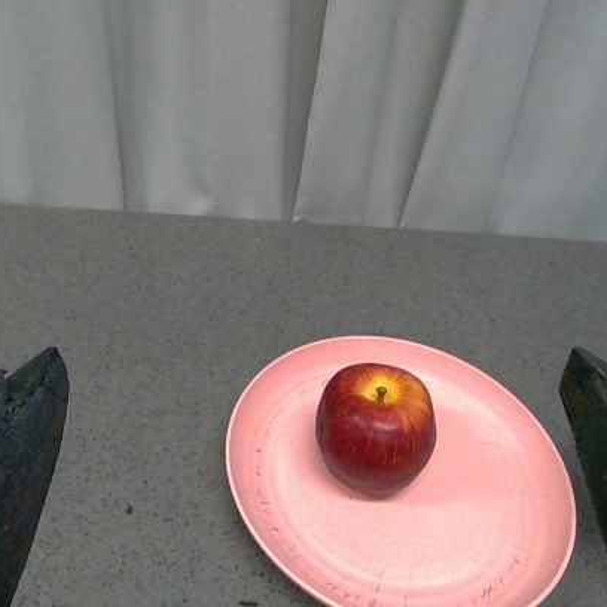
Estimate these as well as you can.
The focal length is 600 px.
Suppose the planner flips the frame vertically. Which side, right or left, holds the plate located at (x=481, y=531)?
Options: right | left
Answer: right
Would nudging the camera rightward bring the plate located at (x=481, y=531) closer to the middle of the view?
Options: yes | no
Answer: yes
